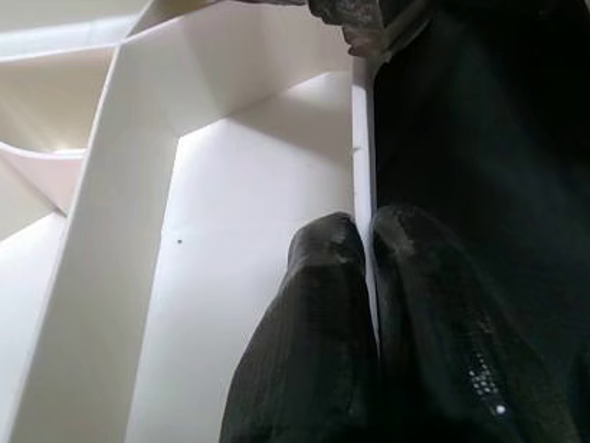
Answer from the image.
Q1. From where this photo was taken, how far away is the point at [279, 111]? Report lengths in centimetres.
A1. 16.8 centimetres

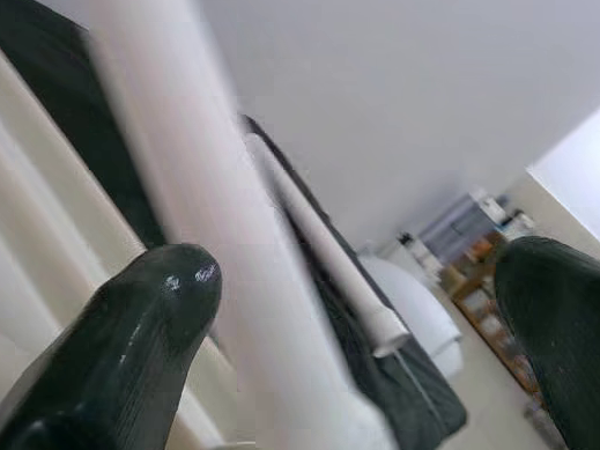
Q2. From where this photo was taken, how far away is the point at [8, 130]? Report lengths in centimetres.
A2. 28.0 centimetres

